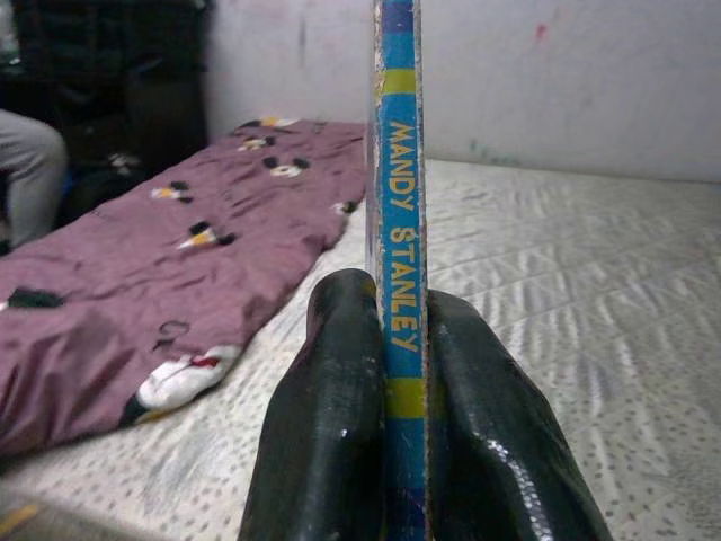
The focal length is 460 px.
<question>From the camera, how far is the spot at pixel x=3, y=433? Tell me briefly.</question>
<answer>It's about 46.1 cm away.</answer>
<question>In this image, is the spot at pixel x=399, y=215 over 10 cm away from the camera? Answer yes or no.</question>
<answer>no</answer>
<question>Am I right that the spot at pixel x=437, y=387 is closer to the camera than the spot at pixel x=189, y=165, or not? Answer yes or no.</question>
<answer>yes</answer>
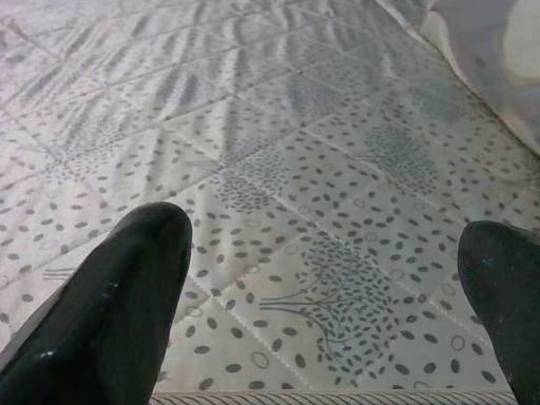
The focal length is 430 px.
<question>From the camera, how far is the spot at pixel x=173, y=228? Tell me briefly.</question>
<answer>It's about 9.2 cm away.</answer>
<question>In this image, is the spot at pixel x=357, y=207 over 70 cm away from the camera? Answer yes or no.</question>
<answer>no</answer>
<question>Am I right that the spot at pixel x=166, y=24 is closer to the camera than the spot at pixel x=157, y=150, or not? Answer yes or no.</question>
<answer>no</answer>
